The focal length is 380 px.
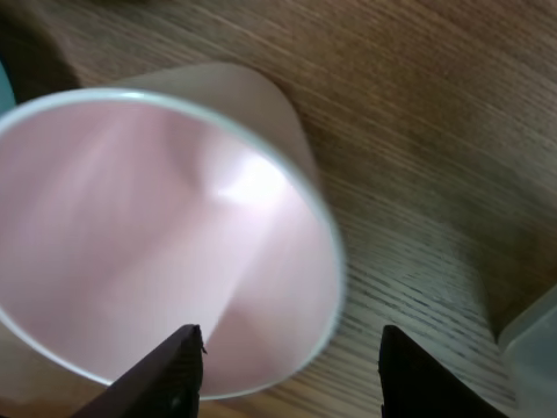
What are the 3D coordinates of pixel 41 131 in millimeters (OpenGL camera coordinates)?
(-54, 18, -87)

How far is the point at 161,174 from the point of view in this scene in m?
0.146

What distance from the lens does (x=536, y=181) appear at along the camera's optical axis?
0.485 ft

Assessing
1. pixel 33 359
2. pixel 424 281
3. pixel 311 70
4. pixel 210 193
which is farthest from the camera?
pixel 33 359

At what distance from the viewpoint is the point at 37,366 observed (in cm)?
23.2

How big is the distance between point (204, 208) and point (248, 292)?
0.157ft

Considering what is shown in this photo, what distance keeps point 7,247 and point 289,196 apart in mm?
91

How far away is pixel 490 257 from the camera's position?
0.168 meters

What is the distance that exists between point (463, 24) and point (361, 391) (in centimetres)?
19.9

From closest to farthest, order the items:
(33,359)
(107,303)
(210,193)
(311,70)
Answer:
1. (107,303)
2. (311,70)
3. (210,193)
4. (33,359)

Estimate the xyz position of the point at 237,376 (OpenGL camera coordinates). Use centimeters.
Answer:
(-1.0, -4.1, -9.2)

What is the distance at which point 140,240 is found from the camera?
0.130m

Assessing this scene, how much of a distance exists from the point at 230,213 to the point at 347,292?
7.3cm

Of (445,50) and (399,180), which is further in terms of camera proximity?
(399,180)

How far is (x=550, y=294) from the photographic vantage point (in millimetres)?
174

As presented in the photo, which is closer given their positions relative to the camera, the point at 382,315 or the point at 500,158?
the point at 500,158

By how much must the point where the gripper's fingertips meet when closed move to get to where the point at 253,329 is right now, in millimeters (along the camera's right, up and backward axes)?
(-10, 1, -10)

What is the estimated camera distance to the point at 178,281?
0.126 m

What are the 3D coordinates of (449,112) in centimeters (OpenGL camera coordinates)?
(6.4, 3.6, -13.8)

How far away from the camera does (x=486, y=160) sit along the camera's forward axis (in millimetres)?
145

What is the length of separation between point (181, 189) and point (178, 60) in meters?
0.048

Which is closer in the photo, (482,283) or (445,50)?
(445,50)

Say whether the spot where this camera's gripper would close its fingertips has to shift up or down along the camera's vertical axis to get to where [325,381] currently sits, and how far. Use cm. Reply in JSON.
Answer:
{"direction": "down", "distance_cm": 6.8}

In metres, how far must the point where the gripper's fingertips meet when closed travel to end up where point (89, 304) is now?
0.056

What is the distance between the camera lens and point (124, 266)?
0.120 m

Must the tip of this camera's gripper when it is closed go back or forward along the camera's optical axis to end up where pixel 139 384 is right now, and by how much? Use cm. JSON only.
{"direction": "back", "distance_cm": 3.0}

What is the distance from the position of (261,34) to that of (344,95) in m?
0.036
